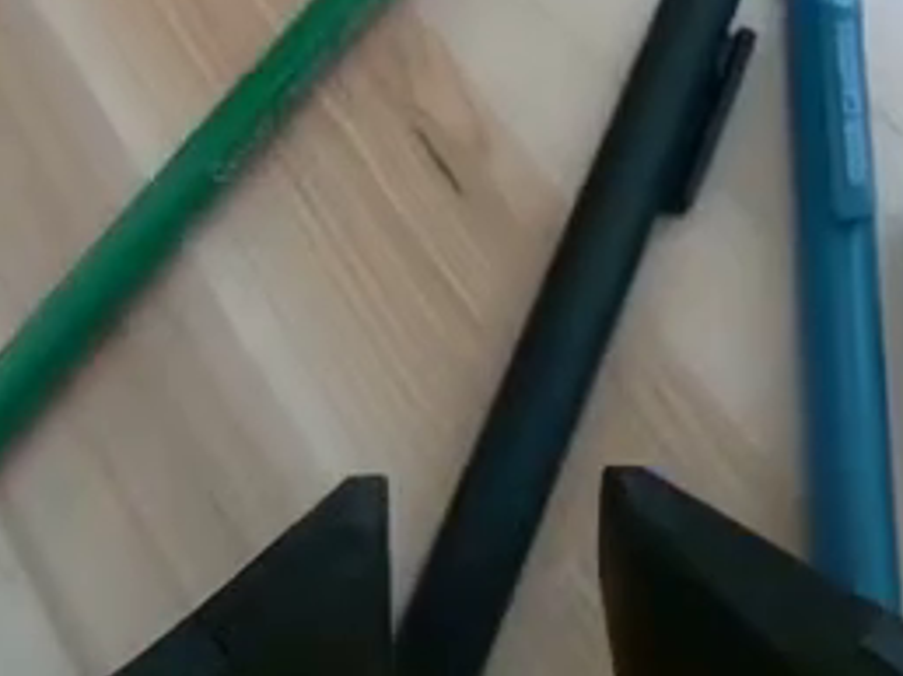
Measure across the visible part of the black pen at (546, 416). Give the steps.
Actual span ≈ 1.0 cm
Edge pixels: (494, 394), (575, 428)
Span in the image = √((575 - 494)² + (428 - 394)²) = 88 px
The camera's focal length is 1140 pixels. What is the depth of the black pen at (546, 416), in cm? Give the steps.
Depth = focal length · actual span / span in the image = 1140 · 1.0 / 88 = 13.0 cm
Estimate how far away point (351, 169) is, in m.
0.15
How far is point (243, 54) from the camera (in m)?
0.16
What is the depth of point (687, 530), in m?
0.09
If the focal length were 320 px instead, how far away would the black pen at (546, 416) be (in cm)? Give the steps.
Depth = focal length · actual span / span in the image = 320 · 1.0 / 88 = 3.6 cm
